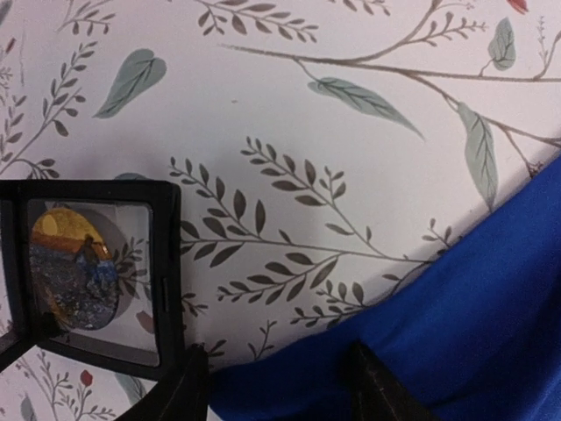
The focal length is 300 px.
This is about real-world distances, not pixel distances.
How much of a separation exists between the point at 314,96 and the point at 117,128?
0.069 meters

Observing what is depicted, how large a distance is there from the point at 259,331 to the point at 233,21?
0.107 metres

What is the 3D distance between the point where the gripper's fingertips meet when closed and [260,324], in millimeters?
14

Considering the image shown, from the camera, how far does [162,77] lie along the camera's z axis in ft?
0.301

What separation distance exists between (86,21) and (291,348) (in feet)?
0.499

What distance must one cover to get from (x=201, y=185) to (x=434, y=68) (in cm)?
9.1

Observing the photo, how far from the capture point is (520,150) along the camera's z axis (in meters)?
0.090

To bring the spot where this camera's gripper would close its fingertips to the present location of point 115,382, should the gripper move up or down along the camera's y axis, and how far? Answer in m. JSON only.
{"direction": "down", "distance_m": 0.022}

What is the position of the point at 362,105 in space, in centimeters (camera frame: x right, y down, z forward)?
(2.7, -3.3, 9.1)

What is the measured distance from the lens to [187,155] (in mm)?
93

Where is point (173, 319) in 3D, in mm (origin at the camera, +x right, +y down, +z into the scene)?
(-33, 36, 87)

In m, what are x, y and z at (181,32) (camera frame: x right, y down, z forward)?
(-0.034, -0.062, 0.091)

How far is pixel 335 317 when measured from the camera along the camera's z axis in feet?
0.309

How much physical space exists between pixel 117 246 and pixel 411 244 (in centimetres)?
10.1

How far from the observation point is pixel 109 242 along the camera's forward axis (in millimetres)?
95

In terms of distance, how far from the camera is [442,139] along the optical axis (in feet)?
0.297

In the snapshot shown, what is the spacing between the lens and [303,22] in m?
0.090

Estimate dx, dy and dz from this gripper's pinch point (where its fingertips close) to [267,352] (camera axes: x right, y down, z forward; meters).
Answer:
(-0.004, -0.001, 0.002)

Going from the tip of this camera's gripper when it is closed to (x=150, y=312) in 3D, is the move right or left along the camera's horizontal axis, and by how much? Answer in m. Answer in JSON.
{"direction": "left", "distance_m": 0.046}

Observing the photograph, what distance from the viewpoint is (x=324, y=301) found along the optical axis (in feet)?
0.308

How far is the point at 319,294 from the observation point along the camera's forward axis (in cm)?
9.4

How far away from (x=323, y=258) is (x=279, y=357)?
3.8cm
